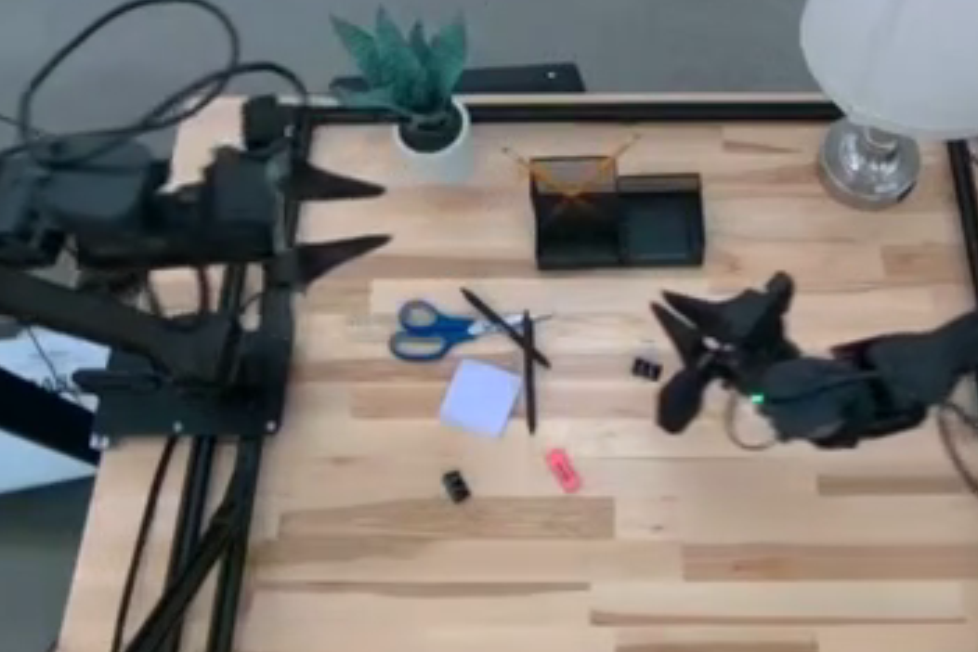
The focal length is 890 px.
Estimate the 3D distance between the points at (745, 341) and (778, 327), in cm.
4.7
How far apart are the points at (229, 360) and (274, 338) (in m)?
0.339
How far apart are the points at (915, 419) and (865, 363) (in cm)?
6.0
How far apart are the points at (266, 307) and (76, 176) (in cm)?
14.4
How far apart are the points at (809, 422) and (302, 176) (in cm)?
42.6
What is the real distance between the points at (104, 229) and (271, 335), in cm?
12.5
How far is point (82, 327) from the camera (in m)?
0.840
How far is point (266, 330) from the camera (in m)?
0.617
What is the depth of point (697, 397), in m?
0.775
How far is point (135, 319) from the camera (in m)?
0.874
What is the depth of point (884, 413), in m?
0.743
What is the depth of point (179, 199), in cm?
62.8
